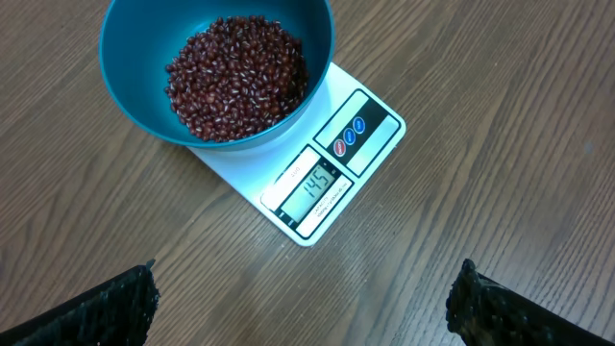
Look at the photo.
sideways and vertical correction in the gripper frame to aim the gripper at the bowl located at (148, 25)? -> The alignment correction needed for the bowl located at (148, 25) in the gripper's frame is 132 millimeters to the left and 70 millimeters up.
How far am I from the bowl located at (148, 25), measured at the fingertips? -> Around 259 millimeters to the bowl located at (148, 25).
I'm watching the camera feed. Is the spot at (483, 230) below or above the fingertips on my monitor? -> The spot at (483, 230) appears above the fingertips in the picture.
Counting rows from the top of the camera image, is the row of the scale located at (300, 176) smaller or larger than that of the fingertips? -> The row number is smaller for the scale located at (300, 176).
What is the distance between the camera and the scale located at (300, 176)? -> Maybe 280 millimeters.
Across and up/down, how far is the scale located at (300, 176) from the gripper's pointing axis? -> Go 7 millimeters to the left and 53 millimeters down.
